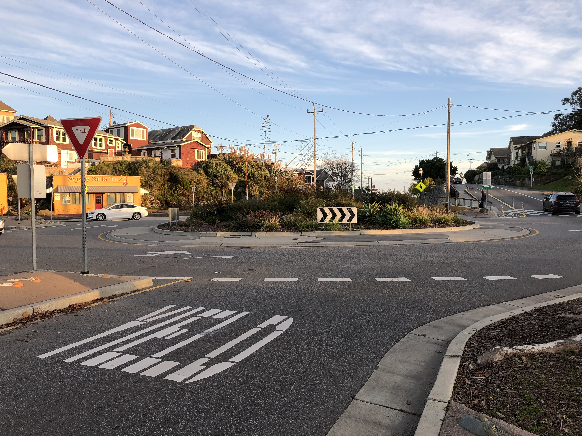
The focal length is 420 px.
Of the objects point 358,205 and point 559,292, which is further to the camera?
point 358,205

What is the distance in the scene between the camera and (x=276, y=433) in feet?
10.3

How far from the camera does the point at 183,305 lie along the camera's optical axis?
6.76m

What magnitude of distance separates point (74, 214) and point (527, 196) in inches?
2174

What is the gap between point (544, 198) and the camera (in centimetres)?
4350

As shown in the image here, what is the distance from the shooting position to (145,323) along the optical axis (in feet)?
19.0

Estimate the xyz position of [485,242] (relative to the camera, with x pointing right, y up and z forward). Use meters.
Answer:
(7.22, -0.93, 15.46)

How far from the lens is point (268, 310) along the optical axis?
6.48m

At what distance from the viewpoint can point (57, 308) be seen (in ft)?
21.0

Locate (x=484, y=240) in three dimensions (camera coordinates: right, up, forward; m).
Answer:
(7.53, -0.88, 16.20)

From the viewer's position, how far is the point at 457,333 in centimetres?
548

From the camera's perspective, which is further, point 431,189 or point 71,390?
point 431,189

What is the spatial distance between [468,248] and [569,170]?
6538 centimetres

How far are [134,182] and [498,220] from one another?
134 feet

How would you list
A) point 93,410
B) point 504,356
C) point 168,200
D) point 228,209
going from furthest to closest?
point 168,200 > point 228,209 > point 504,356 > point 93,410

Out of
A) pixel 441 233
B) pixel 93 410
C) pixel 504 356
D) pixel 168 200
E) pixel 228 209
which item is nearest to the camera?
pixel 93 410

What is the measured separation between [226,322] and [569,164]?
8020 cm

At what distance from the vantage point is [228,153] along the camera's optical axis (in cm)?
6062

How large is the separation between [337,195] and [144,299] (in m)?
14.9

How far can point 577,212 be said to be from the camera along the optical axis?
3145 centimetres

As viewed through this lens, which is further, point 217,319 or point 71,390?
point 217,319

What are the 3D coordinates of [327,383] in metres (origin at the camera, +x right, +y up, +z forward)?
(0.35, -1.59, 4.00)

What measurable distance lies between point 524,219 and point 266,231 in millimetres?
19655
